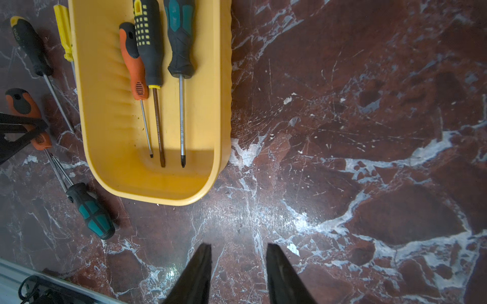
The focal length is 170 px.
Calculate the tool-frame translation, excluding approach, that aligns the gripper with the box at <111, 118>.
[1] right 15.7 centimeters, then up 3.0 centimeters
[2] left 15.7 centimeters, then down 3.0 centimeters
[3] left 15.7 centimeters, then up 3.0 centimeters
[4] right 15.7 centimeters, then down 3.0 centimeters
[3] left 15.7 centimeters, then up 3.0 centimeters
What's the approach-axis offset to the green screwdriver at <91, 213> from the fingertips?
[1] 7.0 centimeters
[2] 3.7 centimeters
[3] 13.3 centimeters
[3] 13.3 centimeters
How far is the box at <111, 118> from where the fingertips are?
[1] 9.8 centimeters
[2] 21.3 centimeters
[2] 21.3 centimeters
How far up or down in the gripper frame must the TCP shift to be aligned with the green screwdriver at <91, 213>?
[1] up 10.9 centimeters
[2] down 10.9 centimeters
[2] down 10.9 centimeters
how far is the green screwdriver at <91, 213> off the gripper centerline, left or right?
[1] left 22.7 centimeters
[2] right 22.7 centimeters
[1] left 22.7 centimeters
